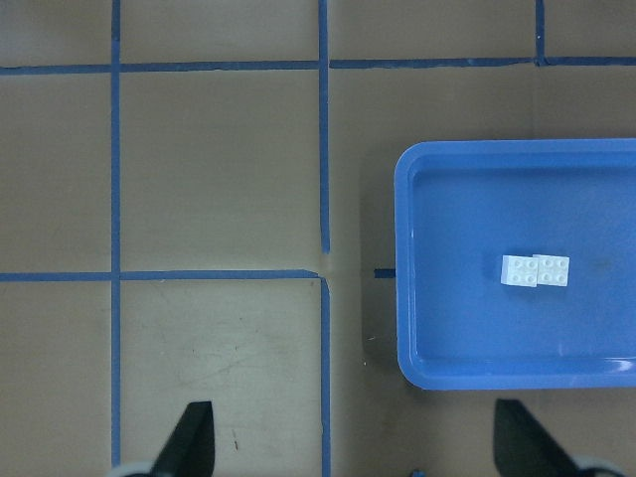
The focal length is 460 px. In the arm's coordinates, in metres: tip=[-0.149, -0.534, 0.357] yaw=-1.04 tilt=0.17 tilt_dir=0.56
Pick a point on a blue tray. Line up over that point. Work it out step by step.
Blue tray: at (480, 201)
Going straight down, the gripper lands at: (336, 307)
Offset right in the picture ≈ 0.165 m
Offset up in the picture ≈ 0.118 m
Picture right, in the arm's axes = (cos(yaw), sin(yaw)) = (cos(-1.04), sin(-1.04)) = (0.506, -0.862)
Picture up, in the arm's axes = (-sin(yaw), cos(yaw)) = (0.862, 0.506)
Move = offset right × picture right + offset up × picture up = 0.165 × (0.506, -0.862) + 0.118 × (0.862, 0.506) = (0.185, -0.083) m
Target = tip + move = (-0.149, -0.534) + (0.185, -0.083) = (0.036, -0.617) m
Distance to move = √(0.185² + (-0.083)²) = 0.203 m
Already lined up (within 0.02 m)? 0.203 ≥ 0.02, so no
